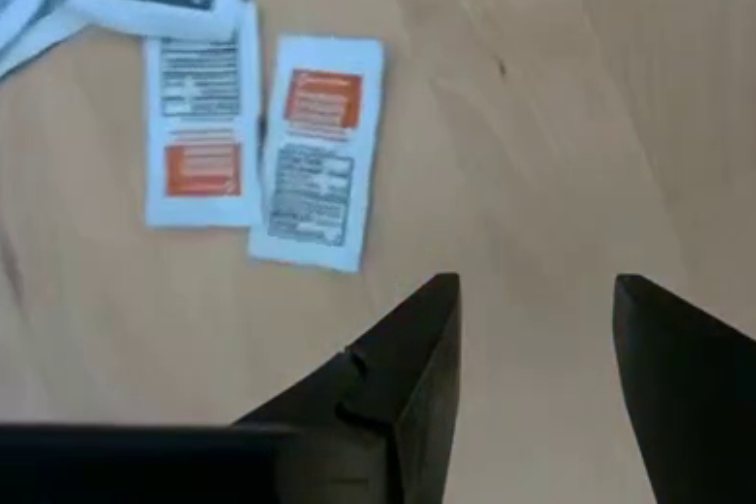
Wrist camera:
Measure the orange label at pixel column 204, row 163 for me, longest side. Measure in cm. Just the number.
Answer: 2.0
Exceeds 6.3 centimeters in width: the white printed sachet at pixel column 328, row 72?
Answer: No
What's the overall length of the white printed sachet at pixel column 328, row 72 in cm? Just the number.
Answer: 5.8
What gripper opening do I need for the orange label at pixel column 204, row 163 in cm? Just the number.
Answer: 1.4
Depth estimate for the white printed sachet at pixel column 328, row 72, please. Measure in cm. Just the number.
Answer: 16.0
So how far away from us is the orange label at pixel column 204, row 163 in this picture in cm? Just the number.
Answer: 16.3
